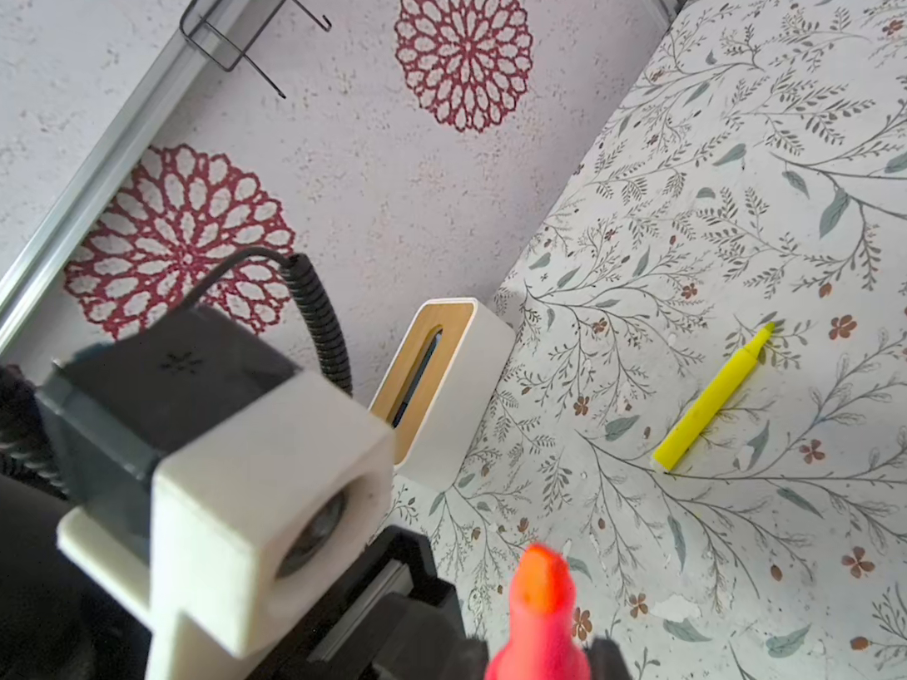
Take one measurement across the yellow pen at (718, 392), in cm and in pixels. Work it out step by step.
True size ≈ 11.9 cm
Edges: (659, 465), (774, 324)
Apparent size = √((774 − 659)² + (465 − 324)²) = 182 px
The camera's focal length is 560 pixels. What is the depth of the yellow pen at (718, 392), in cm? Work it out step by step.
Depth = focal length × true size / apparent size = 560 × 11.9 / 182 = 36.6 cm
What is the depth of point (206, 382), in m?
0.090
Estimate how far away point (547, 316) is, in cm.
57.4
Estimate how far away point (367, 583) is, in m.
0.158
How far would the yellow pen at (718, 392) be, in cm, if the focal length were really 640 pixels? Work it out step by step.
Depth = focal length × true size / apparent size = 640 × 11.9 / 182 = 41.8 cm
